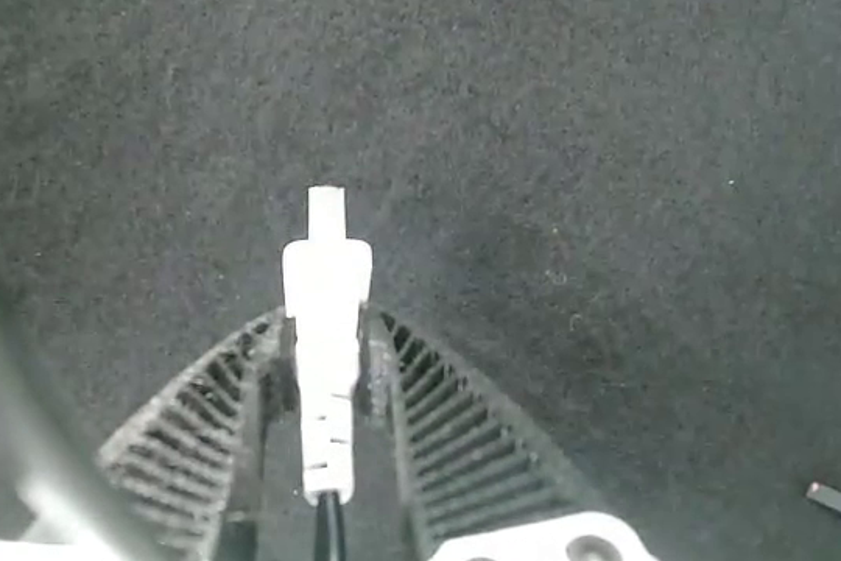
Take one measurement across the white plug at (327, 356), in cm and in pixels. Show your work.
Physical size ≈ 5.5 cm
Edges: (327, 186), (327, 491)
Apparent size = 491 - 186 = 305 px
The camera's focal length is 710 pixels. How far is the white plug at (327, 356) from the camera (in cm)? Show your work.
Distance from the camera = focal length · physical size / apparent size = 710 · 5.5 / 305 = 12.8 cm
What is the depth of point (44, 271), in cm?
18.4
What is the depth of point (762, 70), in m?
0.193
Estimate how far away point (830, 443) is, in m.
0.183
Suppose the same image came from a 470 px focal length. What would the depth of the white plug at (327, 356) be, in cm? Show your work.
Distance from the camera = focal length · physical size / apparent size = 470 · 5.5 / 305 = 8.5 cm
